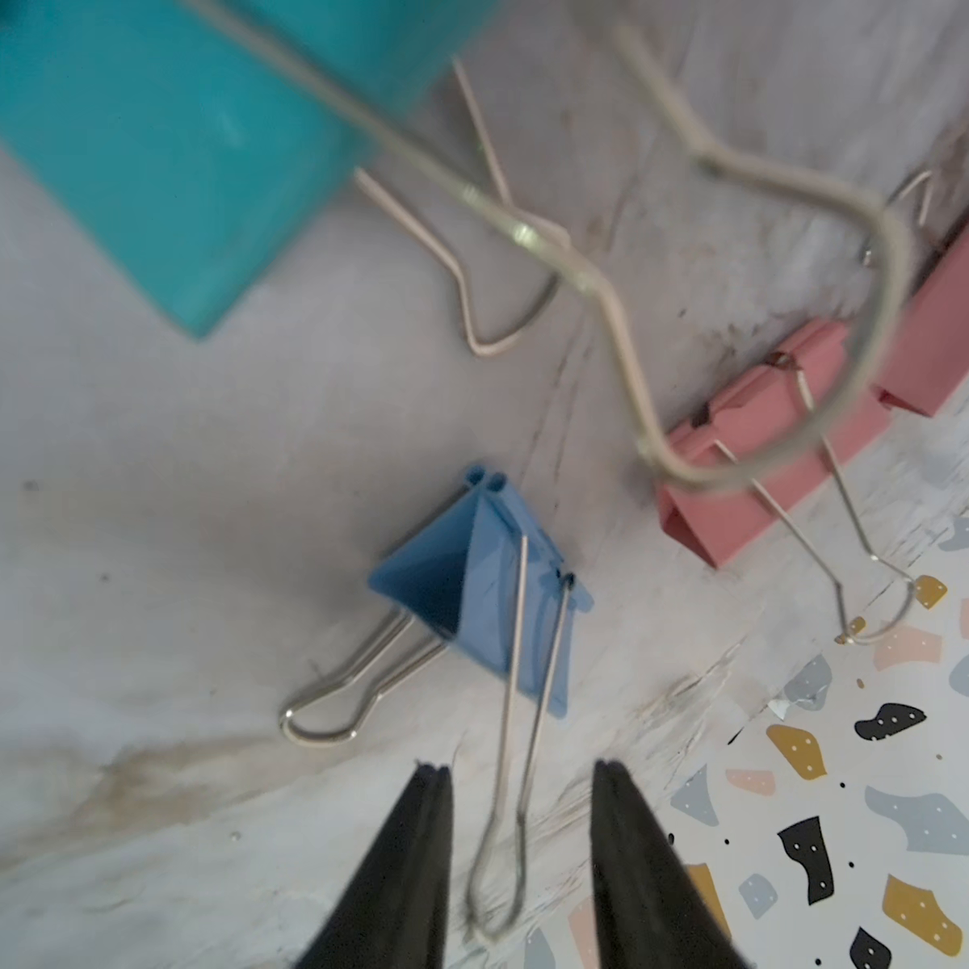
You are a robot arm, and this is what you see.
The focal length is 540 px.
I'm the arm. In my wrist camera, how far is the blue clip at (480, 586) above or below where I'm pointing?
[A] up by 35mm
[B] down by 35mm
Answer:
[A]
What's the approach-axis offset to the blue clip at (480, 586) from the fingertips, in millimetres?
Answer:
8mm
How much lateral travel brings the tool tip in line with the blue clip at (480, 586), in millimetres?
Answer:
left by 7mm
